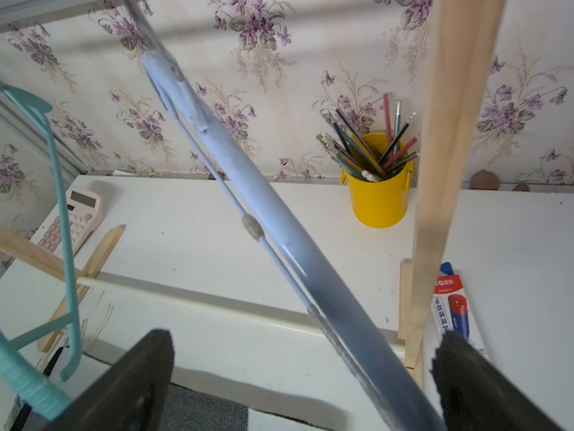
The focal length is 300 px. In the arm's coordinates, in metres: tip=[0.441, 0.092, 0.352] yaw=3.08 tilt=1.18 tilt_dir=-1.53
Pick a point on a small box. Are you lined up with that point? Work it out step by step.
Small box: at (452, 315)
Spot straight below the gripper: (371, 423)
Offset right in the image ≈ 0.118 m
Offset up in the image ≈ 0.101 m
Image right, in the arm's axes = (cos(yaw), sin(yaw)) = (cos(3.08), sin(3.08)) = (-0.998, 0.062)
Image up, in the arm's axes = (-sin(yaw), cos(yaw)) = (-0.062, -0.998)
Move = offset right * image right + offset up * image up = 0.118 * (-0.998, 0.062) + 0.101 * (-0.062, -0.998) = (-0.124, -0.093) m
New position = tip + move = (0.441, 0.092) + (-0.124, -0.093) = (0.317, -0.001) m
Distance to move = sqrt((-0.124)^2 + (-0.093)^2) = 0.155 m
Lined up (within 0.02 m)? 0.155 >= 0.02, so no
